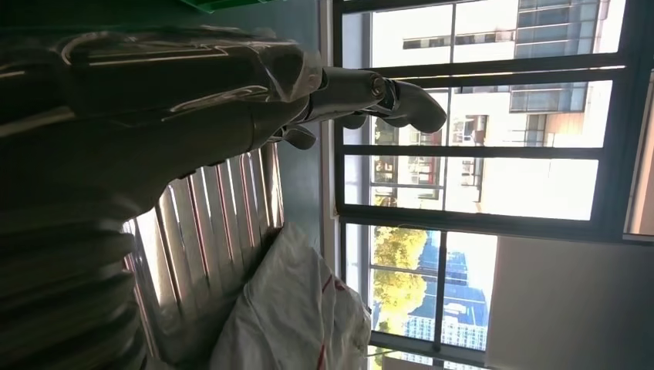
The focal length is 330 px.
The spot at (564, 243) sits 2111 mm from the camera.
